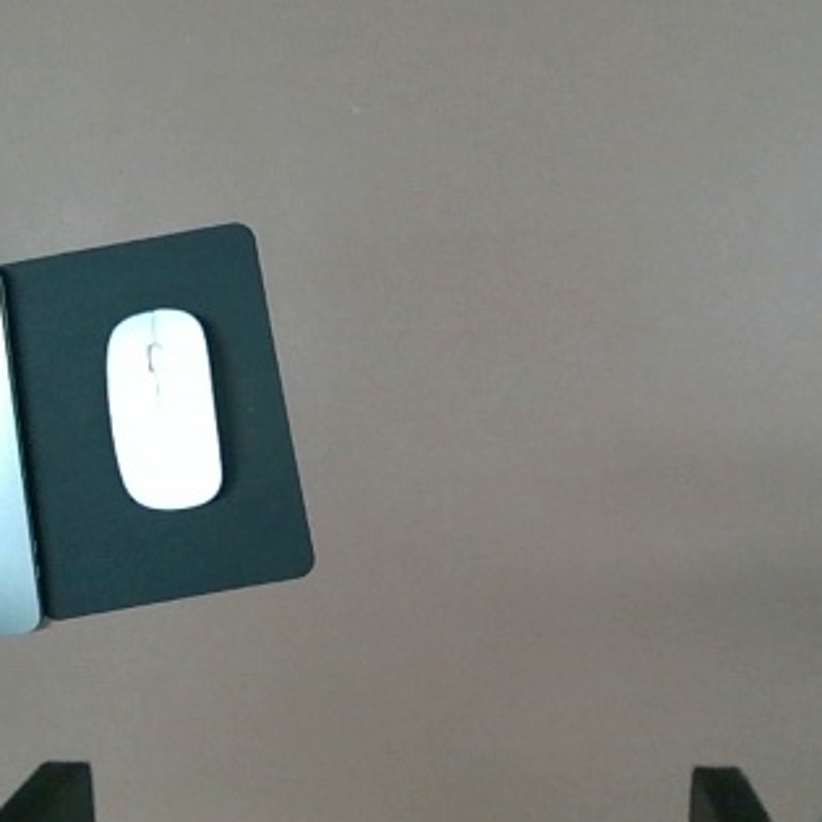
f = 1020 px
I'm wondering whether the white mouse is less wide than 0.1 m. (yes/no) yes
How long is it, the white mouse? Report lengths in meters. Leave out the unit. 0.115
